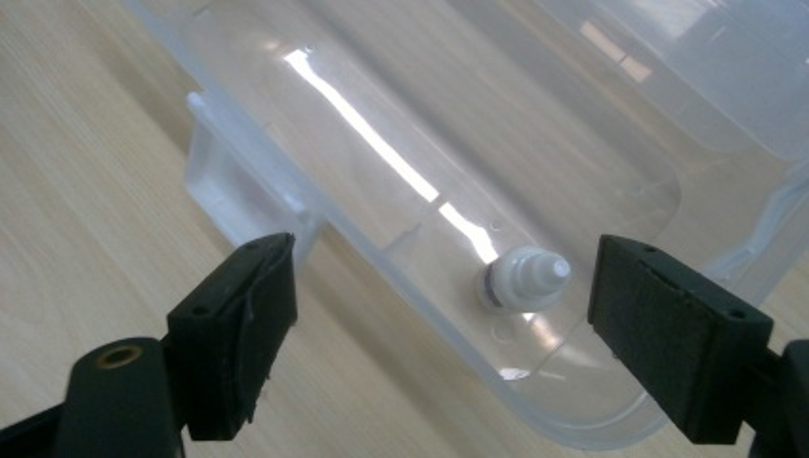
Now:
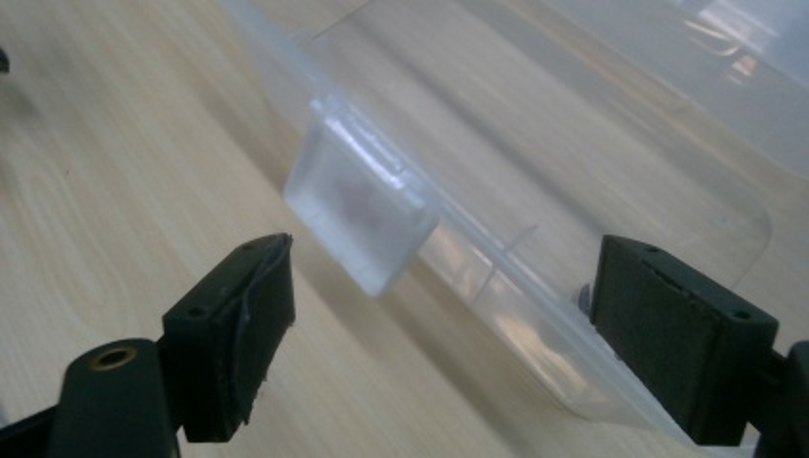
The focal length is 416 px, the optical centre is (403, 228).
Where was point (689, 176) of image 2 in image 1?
[610, 145]
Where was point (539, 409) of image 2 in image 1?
[449, 374]
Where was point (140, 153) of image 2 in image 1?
[41, 125]
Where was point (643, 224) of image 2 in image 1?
[561, 195]
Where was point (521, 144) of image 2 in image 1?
[447, 112]
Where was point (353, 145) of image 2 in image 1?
[234, 145]
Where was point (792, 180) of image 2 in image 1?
[706, 148]
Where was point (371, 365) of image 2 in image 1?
[292, 339]
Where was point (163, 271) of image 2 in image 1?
[78, 254]
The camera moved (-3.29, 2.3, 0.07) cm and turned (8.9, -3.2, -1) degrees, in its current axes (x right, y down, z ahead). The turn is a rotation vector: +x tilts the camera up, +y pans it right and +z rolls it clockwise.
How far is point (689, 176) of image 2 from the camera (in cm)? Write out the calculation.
Same point in image 1: (610, 145)
Lens distortion: small
With the camera's turn undone = (610, 145) rotated by (-8.9, 3.2, 1) degrees = (637, 213)
Parallax in x = 637 - 689 = -52 px
Pixels from centre = 637 - 403 = 234 px
Depth = (focal length * move right - pixels from centre * move ahead) / parallax = (416 * (-3.29) - 234 * 0.07) / (-52) = (-1368.64 - 16.38) / (-52) = -1385.02 / (-52) = 26.6 cm
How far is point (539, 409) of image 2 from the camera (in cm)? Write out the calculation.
Same point in image 1: (449, 374)
Lens distortion: small
With the camera's turn undone = (449, 374) rotated by (-8.9, 3.2, 1) degrees = (474, 454)
Parallax in x = 474 - 539 = -65 px
Pixels from centre = 474 - 403 = 71 px
Depth = (focal length * move right - pixels from centre * move ahead) / parallax = (416 * (-3.29) - 71 * 0.07) / (-65) = (-1368.64 - 4.97) / (-65) = -1373.61 / (-65) = 21.1 cm
